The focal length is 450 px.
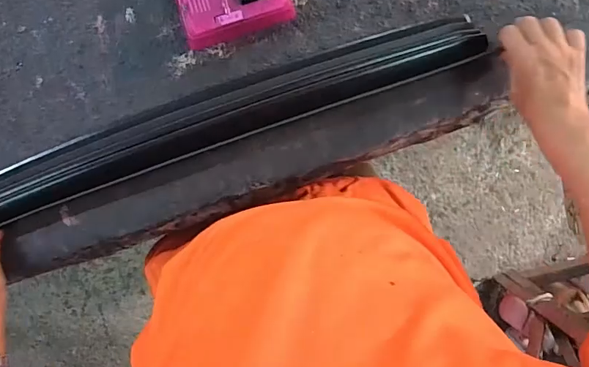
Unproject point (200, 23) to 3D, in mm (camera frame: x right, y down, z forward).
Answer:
(-92, -154, 413)

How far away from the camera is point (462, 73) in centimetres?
46.5

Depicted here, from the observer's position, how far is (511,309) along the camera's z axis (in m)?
1.403

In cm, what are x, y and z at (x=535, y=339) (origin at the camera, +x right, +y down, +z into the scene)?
(69.6, 47.6, 113.2)

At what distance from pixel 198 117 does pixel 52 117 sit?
0.555 ft

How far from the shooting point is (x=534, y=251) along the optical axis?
4.783 ft

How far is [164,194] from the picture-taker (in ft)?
1.531

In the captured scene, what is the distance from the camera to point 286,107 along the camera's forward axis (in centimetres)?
46.1

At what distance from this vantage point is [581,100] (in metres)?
0.376

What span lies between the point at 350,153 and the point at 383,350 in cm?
25.9

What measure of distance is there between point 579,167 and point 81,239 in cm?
53.0

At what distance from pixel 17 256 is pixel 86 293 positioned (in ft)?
3.110

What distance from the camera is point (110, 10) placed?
0.437 meters

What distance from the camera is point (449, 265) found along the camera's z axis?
411 mm

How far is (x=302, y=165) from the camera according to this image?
0.477 meters

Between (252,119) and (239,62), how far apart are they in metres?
0.062

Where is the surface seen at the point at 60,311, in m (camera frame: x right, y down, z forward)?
(-0.768, 0.441, 1.310)
